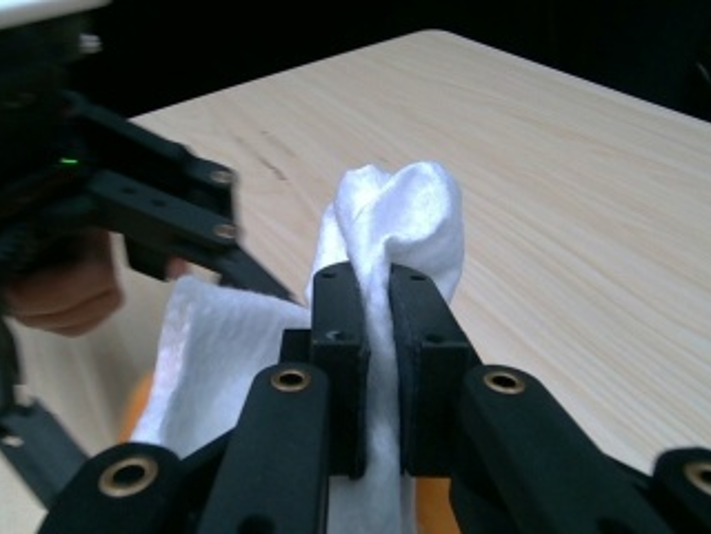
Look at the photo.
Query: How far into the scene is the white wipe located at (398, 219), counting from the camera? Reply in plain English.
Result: The camera is separated from the white wipe located at (398, 219) by 0.128 m.
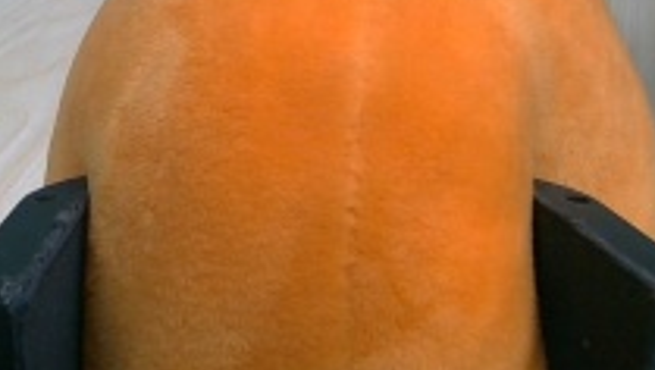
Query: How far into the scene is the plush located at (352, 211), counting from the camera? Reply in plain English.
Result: The camera is separated from the plush located at (352, 211) by 0.074 m.
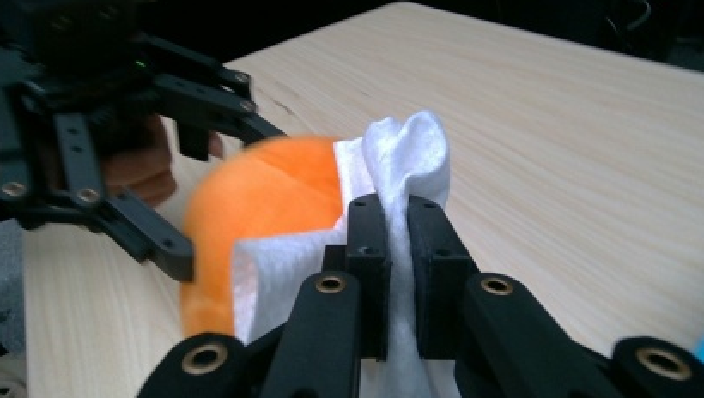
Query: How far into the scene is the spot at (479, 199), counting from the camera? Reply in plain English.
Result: The camera is separated from the spot at (479, 199) by 0.279 m.
